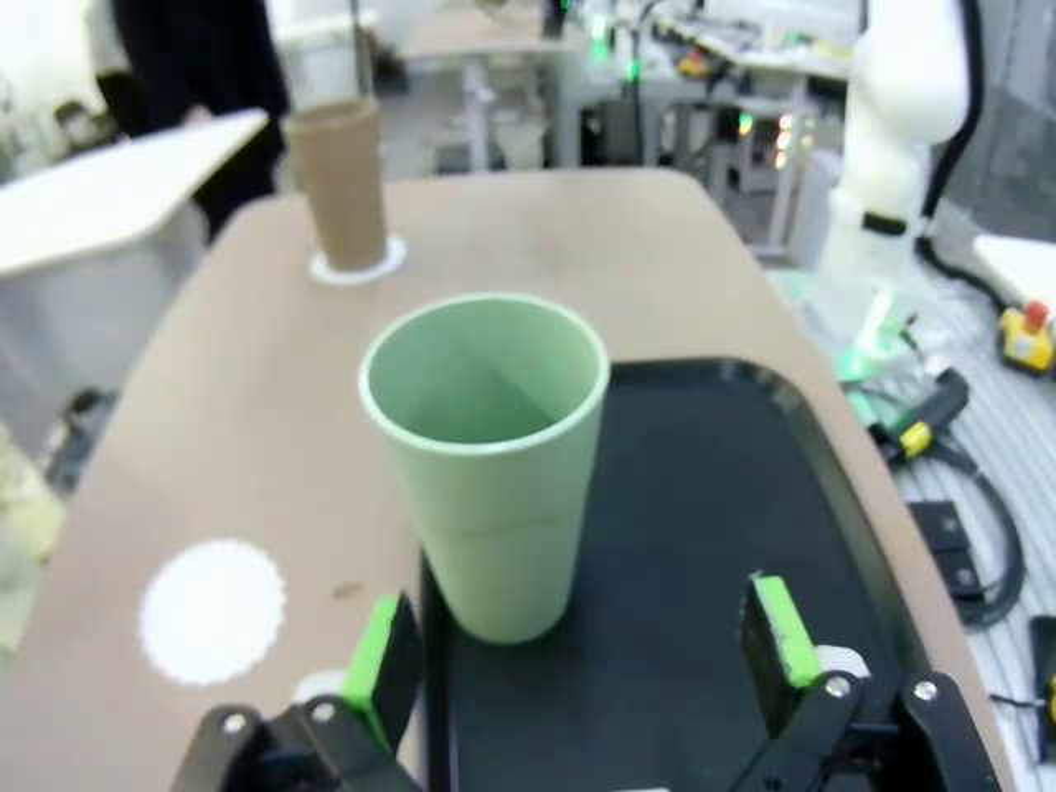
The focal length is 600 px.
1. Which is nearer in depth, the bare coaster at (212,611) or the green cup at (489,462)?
The green cup
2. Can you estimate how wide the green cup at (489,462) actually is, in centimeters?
7.3cm
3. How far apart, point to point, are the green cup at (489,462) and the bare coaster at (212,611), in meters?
0.234m
